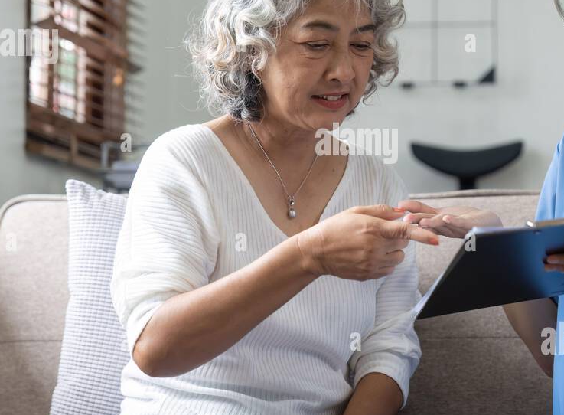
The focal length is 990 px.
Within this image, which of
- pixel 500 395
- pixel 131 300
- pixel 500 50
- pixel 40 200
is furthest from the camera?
pixel 500 50

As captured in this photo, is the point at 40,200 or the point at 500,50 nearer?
the point at 40,200

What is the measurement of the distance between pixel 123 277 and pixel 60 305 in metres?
0.55

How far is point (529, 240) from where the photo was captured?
0.89 m

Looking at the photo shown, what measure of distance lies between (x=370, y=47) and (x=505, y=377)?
57 cm

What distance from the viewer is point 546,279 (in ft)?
3.30

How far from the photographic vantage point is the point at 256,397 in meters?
1.28

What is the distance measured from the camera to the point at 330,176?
143 centimetres

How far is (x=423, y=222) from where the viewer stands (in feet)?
3.76

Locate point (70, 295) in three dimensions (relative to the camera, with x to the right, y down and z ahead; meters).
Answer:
(-0.35, 0.14, 1.67)

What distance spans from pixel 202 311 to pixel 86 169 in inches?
61.8

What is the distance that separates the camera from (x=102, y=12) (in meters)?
2.73

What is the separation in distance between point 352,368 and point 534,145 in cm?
185

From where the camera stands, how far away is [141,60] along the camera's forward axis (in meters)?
3.08

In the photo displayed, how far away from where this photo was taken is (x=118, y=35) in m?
2.89

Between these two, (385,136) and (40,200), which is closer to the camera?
(40,200)

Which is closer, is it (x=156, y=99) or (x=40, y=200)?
(x=40, y=200)

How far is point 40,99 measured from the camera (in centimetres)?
236

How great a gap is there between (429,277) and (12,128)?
3.46ft

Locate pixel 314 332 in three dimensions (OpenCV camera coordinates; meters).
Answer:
(0.04, 0.16, 1.29)

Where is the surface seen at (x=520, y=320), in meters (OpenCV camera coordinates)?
(0.33, 0.15, 1.33)

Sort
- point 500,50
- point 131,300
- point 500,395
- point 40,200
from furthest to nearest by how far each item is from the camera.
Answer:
point 500,50
point 40,200
point 500,395
point 131,300

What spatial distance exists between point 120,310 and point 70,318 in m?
0.42
